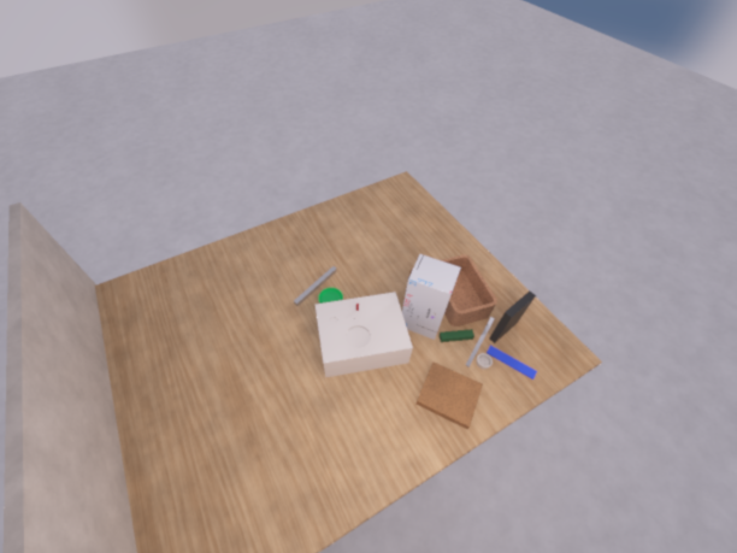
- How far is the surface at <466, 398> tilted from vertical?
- approx. 90 degrees
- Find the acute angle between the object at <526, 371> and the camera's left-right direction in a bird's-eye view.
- approx. 34 degrees
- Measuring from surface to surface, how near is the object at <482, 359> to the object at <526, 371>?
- approx. 0.4 inches
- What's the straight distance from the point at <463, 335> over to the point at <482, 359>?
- approx. 2.6 inches
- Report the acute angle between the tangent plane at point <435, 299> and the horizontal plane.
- approx. 90 degrees
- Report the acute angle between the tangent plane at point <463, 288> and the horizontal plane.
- approx. 0 degrees
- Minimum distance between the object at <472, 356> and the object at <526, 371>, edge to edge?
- approx. 0.7 inches
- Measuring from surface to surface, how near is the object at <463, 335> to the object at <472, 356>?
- approx. 0.5 inches
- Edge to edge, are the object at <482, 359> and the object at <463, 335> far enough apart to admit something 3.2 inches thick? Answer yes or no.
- no
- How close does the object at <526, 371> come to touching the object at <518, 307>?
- approx. 0.4 inches
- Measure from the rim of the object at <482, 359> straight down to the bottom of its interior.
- approx. 0.4 inches
